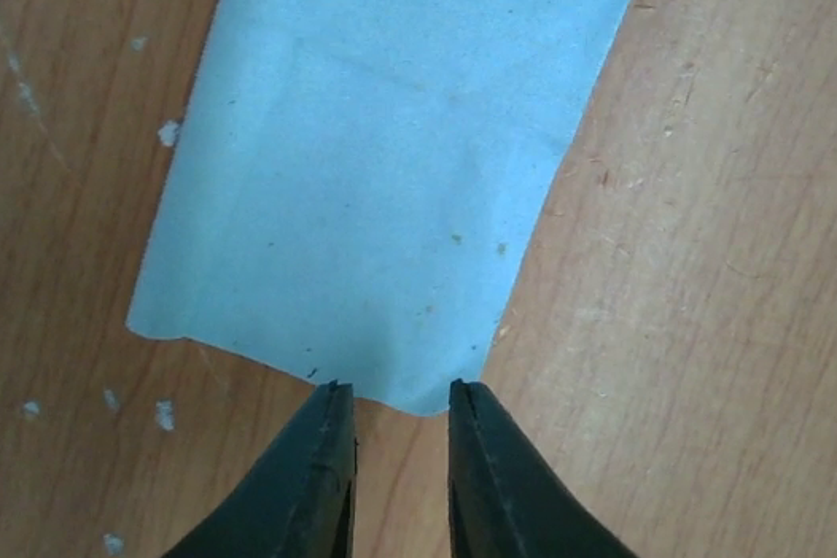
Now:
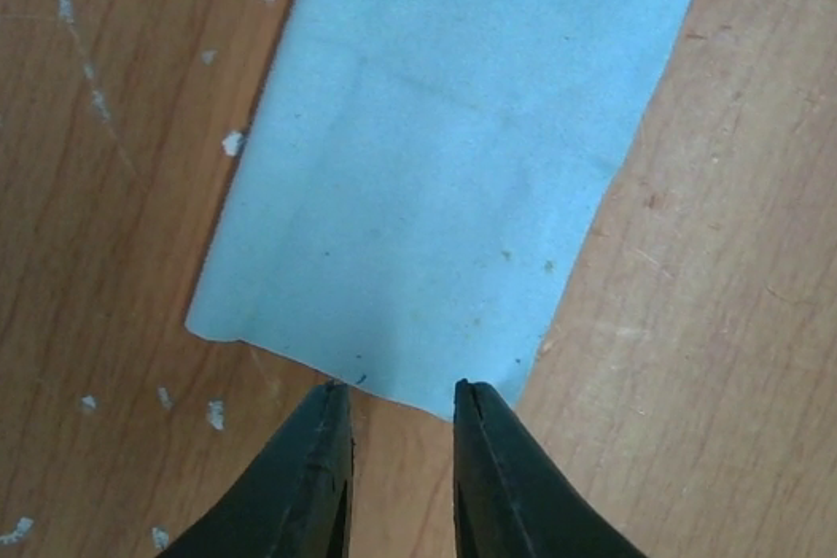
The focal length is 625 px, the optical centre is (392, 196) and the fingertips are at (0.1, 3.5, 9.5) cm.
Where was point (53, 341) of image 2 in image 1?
out of view
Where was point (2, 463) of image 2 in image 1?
out of view
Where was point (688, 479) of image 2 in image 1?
[652, 460]
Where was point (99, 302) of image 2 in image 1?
[37, 305]
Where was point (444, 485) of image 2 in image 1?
[405, 479]
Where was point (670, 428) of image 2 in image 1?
[632, 410]
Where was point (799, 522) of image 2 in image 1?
[764, 498]
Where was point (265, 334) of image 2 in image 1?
[211, 330]
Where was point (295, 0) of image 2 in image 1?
out of view
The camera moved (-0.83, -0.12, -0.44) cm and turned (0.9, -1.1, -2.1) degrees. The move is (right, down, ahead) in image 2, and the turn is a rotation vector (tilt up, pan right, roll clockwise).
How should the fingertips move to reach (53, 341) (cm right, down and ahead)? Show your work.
In image 1: out of view, so can't triangulate
Estimated depth: about 12.9 cm
Right of the camera = (x - centre x) * depth / focal length = (53 - 392) * 12.9 / 625 = -7.0 cm
Down from the camera = (y - centre y) * depth / focal length = (341 - 196) * 12.9 / 625 = 3.0 cm
From the fingertips = (right, down, depth) - fingertips = (-7.0, 3.0, 12.9) - (0.1, 3.5, 9.5) = (-7.1, -0.5, 3.4) cm
Between the fingers? no
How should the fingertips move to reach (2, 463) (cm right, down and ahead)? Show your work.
In image 1: out of view, so can't triangulate
Estimated depth: about 13.1 cm
Right of the camera: about -8.3 cm
Down from the camera: about 5.7 cm
From the fingertips = (right, down, depth) - fingertips = (-8.3, 5.7, 13.1) - (0.1, 3.5, 9.5) = (-8.4, 2.2, 3.6) cm
Between the fingers? no
